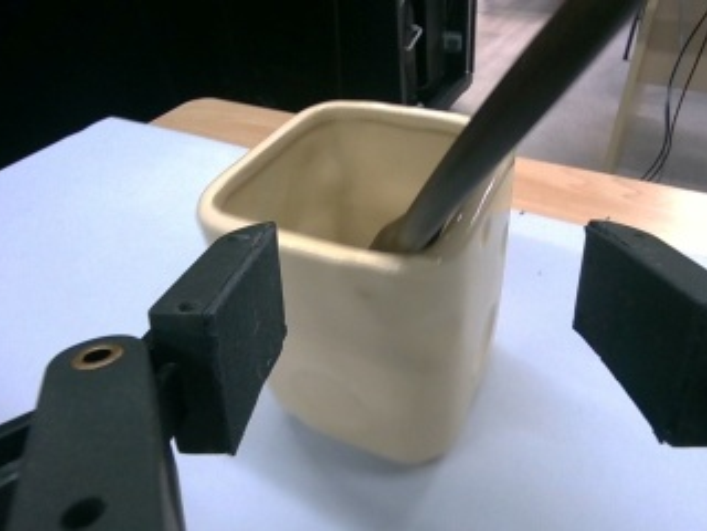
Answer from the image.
distance the cup at (372, 332) to point (442, 505)	4 in.
the cup at (372, 332) z-depth	5 in.
range to point (690, 377)	3 in.
camera-to-point (593, 85) distance	77 in.
point (297, 189) camera distance	7 in.
Euclidean distance point (297, 189) to point (593, 85)	86 in.
point (47, 299) z-depth	12 in.
depth to point (442, 505)	7 in.
